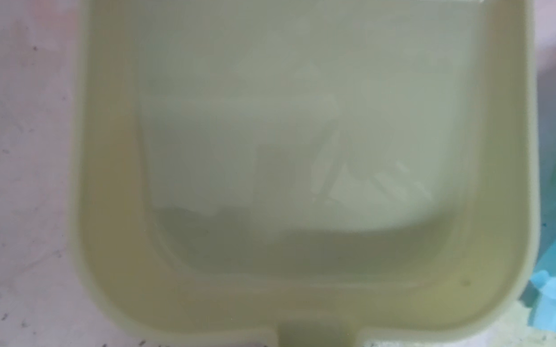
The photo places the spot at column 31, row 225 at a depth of ten centimetres.
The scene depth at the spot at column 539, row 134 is ten centimetres.
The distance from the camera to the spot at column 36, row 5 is ten centimetres.
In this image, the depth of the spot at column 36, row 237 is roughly ten centimetres.
